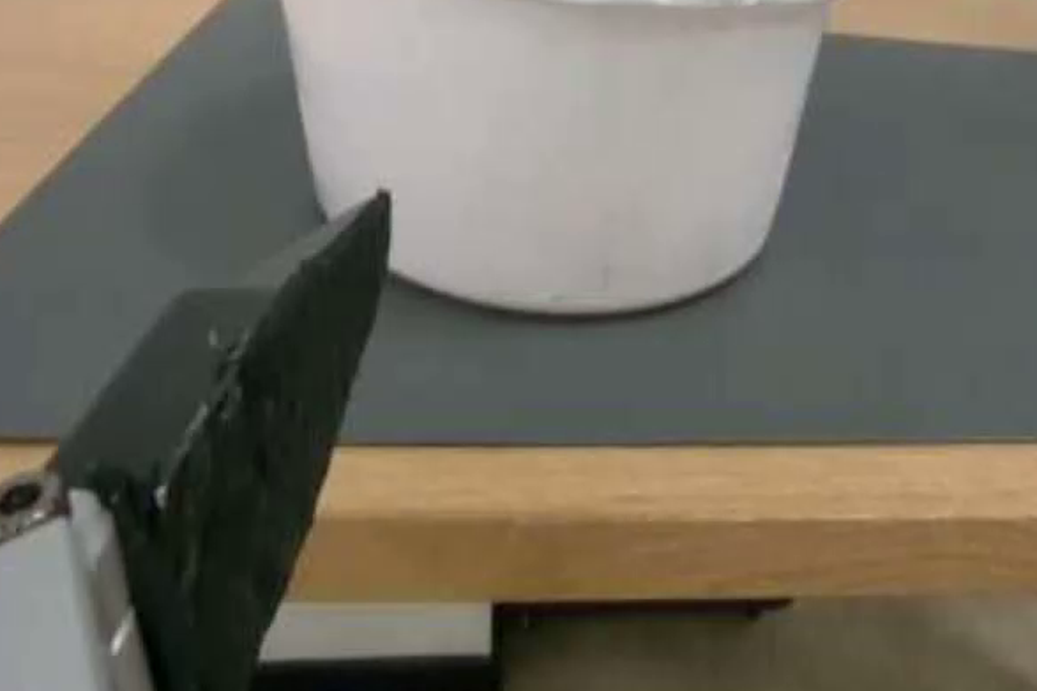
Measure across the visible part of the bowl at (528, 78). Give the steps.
Physical size ≈ 18.3 cm
Opposite edges: (286, 30), (797, 132)
Size in the image = √((797 - 286)² + (132 - 30)²) = 521 px
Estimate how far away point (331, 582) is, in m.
0.238
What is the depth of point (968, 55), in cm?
65.7
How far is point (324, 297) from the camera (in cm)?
10.8
